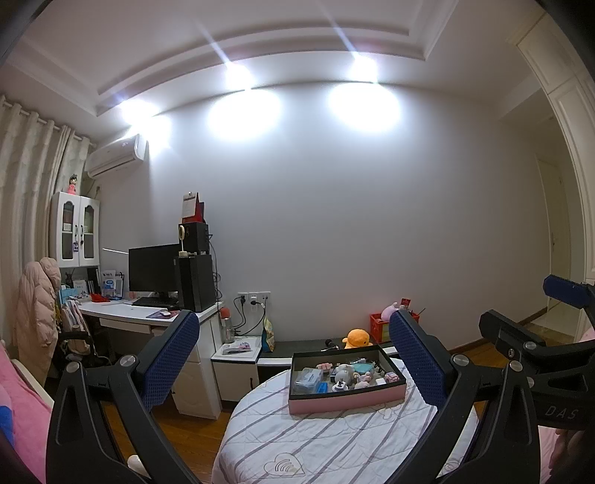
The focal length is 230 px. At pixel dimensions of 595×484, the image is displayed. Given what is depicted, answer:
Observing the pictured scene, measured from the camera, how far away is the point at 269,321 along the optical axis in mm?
1599

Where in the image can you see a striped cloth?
(335,443)

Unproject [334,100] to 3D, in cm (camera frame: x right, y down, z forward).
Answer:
(37.8, -126.7, 170.6)

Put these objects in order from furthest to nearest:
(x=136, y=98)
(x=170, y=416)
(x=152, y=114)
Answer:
(x=152, y=114) → (x=136, y=98) → (x=170, y=416)

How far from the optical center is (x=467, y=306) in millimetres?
1572

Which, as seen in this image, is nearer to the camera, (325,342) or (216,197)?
(325,342)

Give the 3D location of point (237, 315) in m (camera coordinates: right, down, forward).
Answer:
(-0.415, 0.537, 1.654)

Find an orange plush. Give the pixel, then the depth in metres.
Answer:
(357, 338), 1.333 metres

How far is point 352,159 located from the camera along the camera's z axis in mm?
1673

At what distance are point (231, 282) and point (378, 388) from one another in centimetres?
141.5

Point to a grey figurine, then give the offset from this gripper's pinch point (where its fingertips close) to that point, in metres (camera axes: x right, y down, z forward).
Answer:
[344, 372], offset (0.138, 0.299, 0.393)

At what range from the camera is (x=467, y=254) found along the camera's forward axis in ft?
5.22

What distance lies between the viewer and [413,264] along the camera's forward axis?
1621 millimetres

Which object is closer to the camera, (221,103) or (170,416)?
(170,416)

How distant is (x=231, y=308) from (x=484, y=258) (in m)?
2.30

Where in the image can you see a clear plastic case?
(308,378)

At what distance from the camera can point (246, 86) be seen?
1717 mm

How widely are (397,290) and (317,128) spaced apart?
144.4 centimetres

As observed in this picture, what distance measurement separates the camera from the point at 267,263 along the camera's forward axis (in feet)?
5.48

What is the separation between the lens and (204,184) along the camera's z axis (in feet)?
5.64

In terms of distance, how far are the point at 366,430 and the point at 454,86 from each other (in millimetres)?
2821
